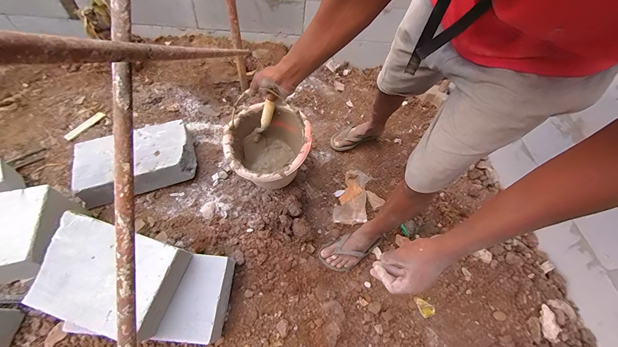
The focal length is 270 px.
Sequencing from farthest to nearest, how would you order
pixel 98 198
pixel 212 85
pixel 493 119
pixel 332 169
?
1. pixel 212 85
2. pixel 332 169
3. pixel 98 198
4. pixel 493 119

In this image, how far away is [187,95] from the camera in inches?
45.28

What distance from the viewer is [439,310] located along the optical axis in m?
0.93

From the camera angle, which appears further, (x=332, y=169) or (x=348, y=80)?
(x=348, y=80)

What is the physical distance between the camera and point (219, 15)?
1.50m

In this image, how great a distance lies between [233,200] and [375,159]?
72.5 centimetres

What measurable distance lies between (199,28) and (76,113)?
0.79 m

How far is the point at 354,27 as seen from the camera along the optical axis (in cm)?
45.1

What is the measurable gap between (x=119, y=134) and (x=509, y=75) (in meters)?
0.60

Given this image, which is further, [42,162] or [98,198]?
[42,162]

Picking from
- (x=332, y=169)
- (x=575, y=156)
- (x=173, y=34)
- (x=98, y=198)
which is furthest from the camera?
(x=173, y=34)

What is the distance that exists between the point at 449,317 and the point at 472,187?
0.63m

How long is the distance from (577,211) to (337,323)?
2.177 feet

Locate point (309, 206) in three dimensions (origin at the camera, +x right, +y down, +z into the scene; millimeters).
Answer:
(2, 132, 1076)

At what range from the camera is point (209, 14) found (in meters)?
1.46

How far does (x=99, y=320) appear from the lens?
536mm

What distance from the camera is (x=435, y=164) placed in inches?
22.63

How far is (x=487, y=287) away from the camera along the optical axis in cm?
98.8

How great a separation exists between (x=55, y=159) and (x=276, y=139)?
74.7 centimetres

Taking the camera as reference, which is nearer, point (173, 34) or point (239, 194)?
point (239, 194)

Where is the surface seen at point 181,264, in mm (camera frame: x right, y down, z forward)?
(-316, 226, 668)

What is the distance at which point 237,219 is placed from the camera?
2.884 ft

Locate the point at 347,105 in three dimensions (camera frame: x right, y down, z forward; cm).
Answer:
(21.8, -38.7, 152.2)
